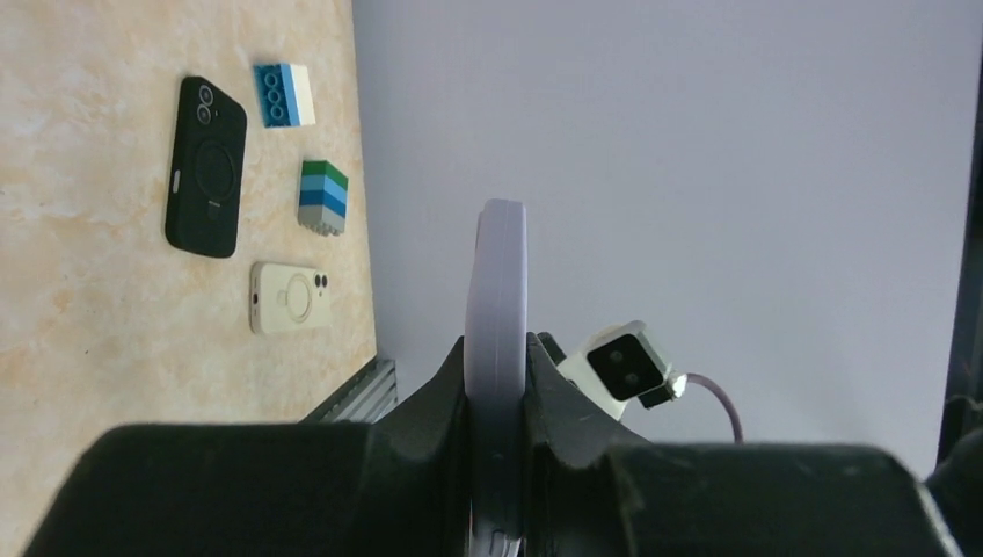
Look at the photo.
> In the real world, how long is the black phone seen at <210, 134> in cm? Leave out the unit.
15.0
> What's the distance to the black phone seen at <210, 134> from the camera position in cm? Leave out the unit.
44.0
